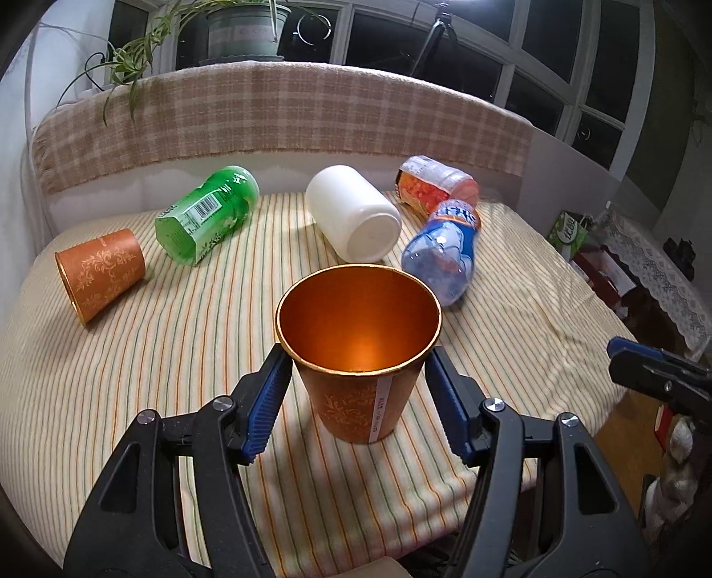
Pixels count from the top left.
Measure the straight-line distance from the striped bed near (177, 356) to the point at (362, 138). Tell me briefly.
The distance is about 364 millimeters.
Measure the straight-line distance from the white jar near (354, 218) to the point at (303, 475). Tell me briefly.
The distance is about 198 millimeters.
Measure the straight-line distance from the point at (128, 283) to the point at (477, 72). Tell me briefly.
The distance is about 1581 millimeters.
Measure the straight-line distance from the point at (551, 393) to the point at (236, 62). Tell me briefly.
The distance is about 511 millimeters.
